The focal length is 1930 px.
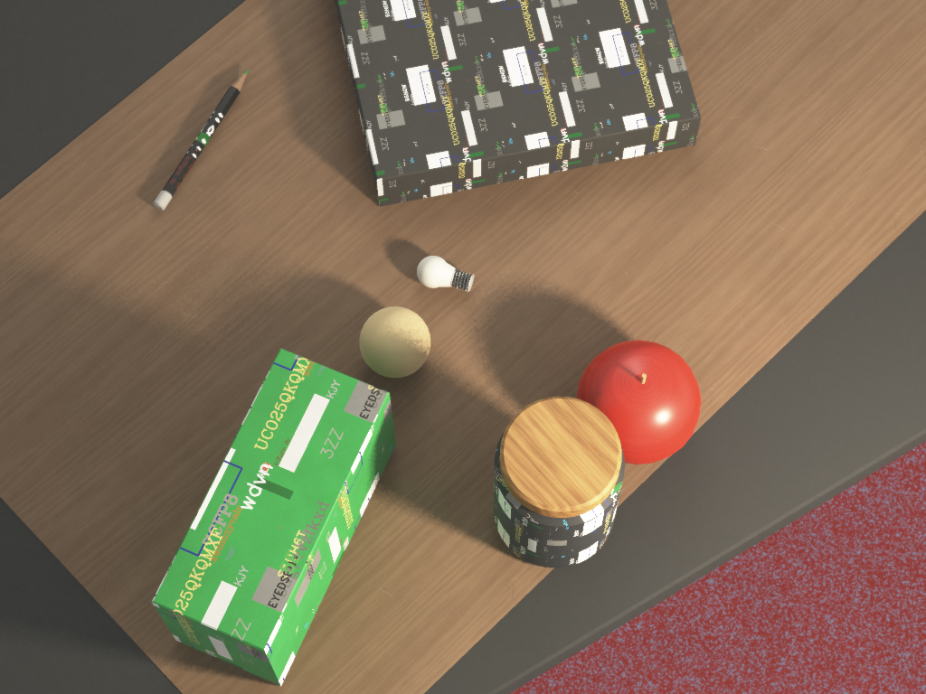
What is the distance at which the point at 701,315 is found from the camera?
1.184 meters

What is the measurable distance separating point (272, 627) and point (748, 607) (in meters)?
1.095

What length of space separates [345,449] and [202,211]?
23.2 cm

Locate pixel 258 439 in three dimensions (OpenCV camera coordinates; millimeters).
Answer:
(-113, 51, 1061)

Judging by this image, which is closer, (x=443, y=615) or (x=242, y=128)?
(x=443, y=615)

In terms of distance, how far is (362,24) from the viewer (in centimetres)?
121.9

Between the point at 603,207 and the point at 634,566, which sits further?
the point at 603,207

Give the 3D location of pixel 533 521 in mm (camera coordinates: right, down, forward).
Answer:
(38, 95, 1044)

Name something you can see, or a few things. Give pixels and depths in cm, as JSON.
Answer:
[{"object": "jar", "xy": [557, 482], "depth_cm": 102.9}, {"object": "box", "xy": [278, 517], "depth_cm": 104.4}]

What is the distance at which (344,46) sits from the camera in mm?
1247

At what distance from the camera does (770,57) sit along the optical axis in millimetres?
1251

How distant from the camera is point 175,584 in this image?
1.031 meters

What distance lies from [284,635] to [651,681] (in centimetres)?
101.5

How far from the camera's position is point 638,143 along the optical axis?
3.961ft

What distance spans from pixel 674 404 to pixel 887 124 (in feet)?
0.880

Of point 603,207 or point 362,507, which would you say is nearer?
point 362,507

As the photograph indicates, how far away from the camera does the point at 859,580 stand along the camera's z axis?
2042 millimetres

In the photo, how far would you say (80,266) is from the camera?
3.937 feet
